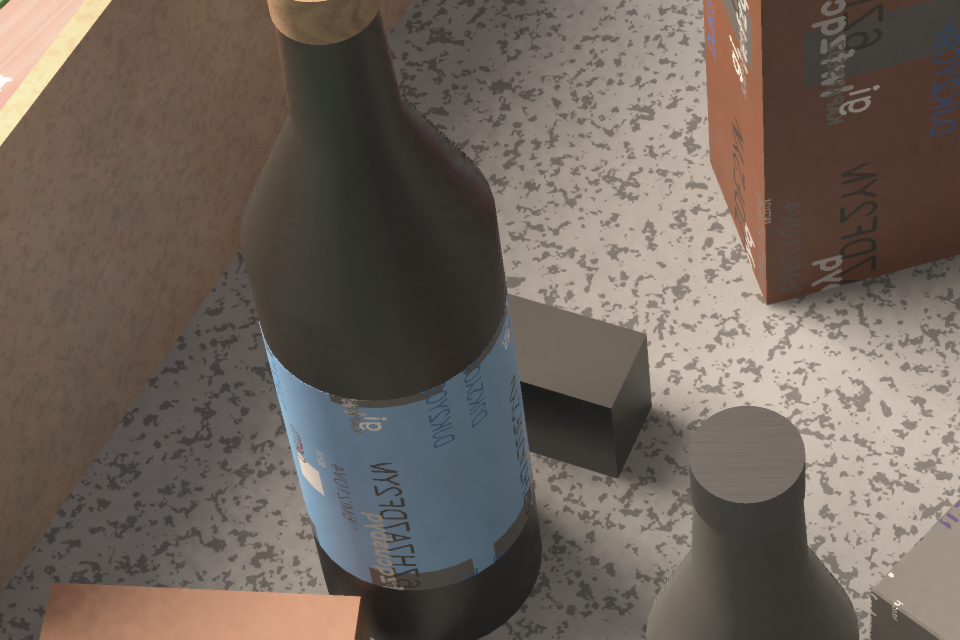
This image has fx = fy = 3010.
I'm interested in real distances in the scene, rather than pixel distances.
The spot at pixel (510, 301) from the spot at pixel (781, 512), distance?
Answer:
around 28.2 centimeters
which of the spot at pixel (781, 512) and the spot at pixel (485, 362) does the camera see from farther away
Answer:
the spot at pixel (485, 362)
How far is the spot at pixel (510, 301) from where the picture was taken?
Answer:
around 104.3 centimeters
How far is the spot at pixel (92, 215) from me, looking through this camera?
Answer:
around 100.9 centimeters
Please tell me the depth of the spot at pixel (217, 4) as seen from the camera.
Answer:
around 103.8 centimeters
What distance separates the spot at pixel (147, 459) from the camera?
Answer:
around 107.1 centimeters
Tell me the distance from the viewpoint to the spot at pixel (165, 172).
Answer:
around 104.6 centimeters
